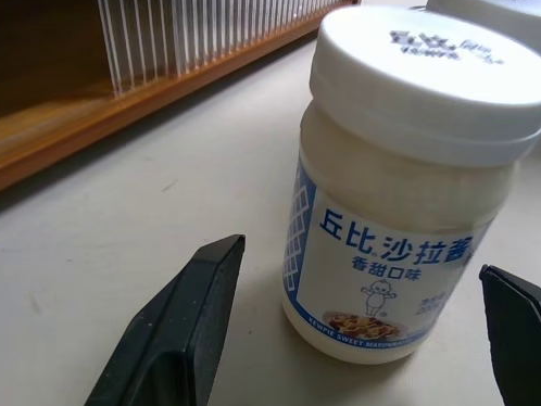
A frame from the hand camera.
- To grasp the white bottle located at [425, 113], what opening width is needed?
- About 53 millimetres
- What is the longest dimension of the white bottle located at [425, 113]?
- About 106 millimetres
